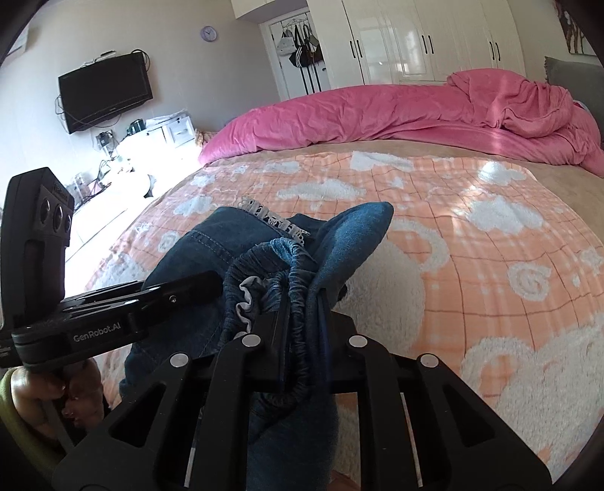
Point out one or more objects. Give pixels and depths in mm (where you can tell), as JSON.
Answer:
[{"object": "elastic gathered waistband", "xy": [290, 286], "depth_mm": 114}, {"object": "lace hem", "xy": [272, 219]}, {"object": "wall TV", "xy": [105, 90]}]

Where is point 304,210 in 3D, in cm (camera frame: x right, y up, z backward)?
(0.4, 5.1, -38.8)

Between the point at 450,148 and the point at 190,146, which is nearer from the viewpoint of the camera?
the point at 450,148

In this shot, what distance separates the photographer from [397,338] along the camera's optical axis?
0.560ft

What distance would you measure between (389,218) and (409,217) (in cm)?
16.1

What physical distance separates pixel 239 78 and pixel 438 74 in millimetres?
2290

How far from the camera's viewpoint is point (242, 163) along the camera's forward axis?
736mm

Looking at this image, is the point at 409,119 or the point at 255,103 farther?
the point at 255,103

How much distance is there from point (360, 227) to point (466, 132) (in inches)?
25.30

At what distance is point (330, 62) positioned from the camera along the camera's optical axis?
2.034 metres

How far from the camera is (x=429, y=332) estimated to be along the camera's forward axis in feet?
0.541

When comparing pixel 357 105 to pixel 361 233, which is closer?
pixel 361 233

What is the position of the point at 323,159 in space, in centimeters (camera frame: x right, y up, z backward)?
(5.5, 21.0, -57.2)

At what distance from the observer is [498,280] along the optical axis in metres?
0.178

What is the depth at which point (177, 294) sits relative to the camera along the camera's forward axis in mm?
118

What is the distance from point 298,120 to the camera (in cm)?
76.3

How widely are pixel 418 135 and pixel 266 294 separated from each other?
27.79 inches

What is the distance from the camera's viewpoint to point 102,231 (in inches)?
38.14
